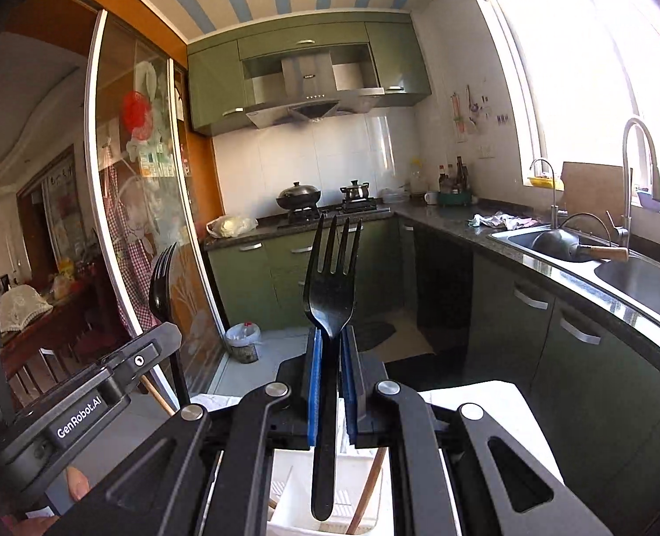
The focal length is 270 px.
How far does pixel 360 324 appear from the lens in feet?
6.280

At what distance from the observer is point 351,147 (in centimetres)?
204.8

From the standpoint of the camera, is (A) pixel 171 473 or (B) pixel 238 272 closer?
(A) pixel 171 473

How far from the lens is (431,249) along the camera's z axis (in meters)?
1.217

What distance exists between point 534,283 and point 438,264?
0.638 metres

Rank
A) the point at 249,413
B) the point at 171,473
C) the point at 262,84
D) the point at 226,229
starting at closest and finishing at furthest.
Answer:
the point at 171,473 < the point at 249,413 < the point at 226,229 < the point at 262,84

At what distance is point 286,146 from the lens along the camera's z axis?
2005 millimetres

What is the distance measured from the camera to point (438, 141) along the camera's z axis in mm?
1794

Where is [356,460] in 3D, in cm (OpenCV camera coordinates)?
(1.8, 12.7, 14.6)

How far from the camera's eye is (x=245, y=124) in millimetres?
1833

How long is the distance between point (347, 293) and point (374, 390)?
0.067m

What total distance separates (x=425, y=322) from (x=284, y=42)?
2096 millimetres

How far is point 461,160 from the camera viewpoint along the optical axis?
1.592 meters

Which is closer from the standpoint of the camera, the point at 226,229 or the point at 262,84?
the point at 226,229

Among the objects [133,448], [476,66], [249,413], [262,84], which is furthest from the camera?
[262,84]

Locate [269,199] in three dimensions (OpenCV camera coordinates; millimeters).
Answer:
(-489, -559, 2117)

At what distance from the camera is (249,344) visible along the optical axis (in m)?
1.634

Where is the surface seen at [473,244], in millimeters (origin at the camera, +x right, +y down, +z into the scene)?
(480, -81, 812)

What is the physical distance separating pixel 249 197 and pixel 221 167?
36.3 cm

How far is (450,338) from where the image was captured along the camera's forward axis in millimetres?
1152

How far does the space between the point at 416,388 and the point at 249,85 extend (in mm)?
2283

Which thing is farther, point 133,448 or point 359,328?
point 359,328

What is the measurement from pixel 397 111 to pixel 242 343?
2.154 meters
